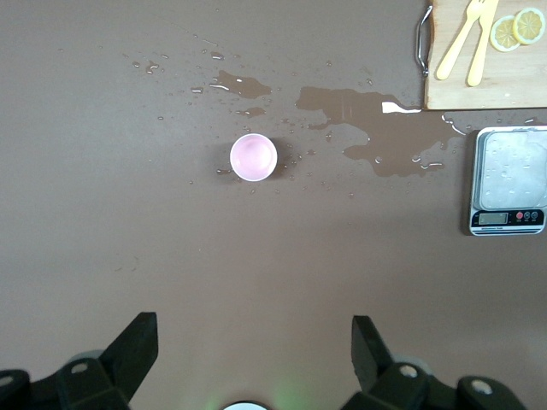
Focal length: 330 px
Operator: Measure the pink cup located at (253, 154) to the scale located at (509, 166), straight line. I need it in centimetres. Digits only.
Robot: 45.9
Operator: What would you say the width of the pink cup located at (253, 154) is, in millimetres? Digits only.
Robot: 76
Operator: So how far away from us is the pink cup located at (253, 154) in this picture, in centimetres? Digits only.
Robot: 56.8
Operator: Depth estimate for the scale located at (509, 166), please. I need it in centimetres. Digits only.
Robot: 58.9
